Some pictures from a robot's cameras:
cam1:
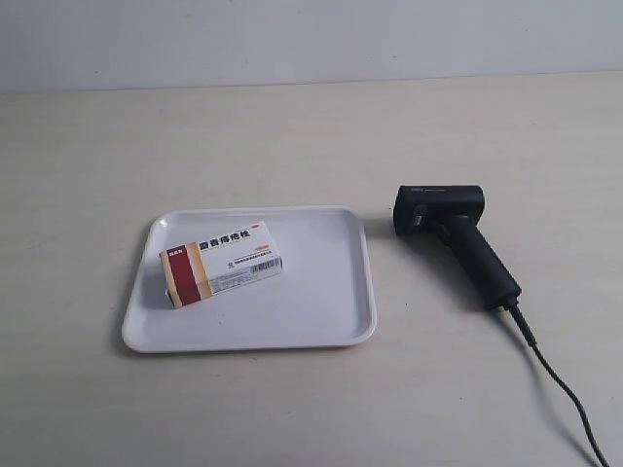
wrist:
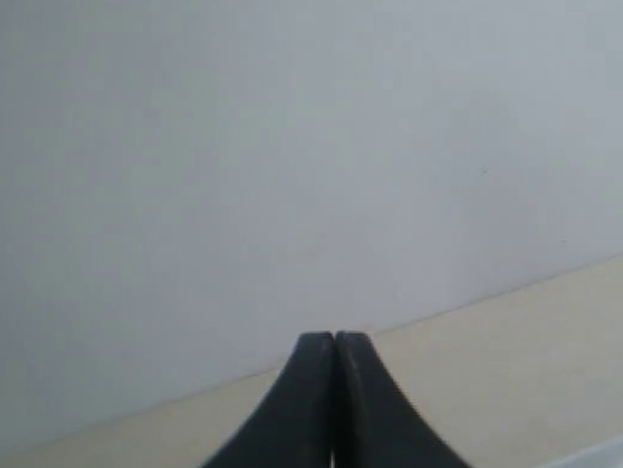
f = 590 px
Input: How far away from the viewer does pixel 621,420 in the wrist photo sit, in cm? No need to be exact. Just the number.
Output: 48
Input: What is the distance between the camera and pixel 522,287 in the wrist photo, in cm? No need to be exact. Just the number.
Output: 77
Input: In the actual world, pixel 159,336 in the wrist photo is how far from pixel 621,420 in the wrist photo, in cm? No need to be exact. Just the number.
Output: 46
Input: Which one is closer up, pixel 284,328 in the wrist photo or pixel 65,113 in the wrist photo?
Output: pixel 65,113 in the wrist photo
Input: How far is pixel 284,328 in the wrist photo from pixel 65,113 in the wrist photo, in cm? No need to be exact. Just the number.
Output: 33
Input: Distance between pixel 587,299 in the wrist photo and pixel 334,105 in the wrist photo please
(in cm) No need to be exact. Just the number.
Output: 37
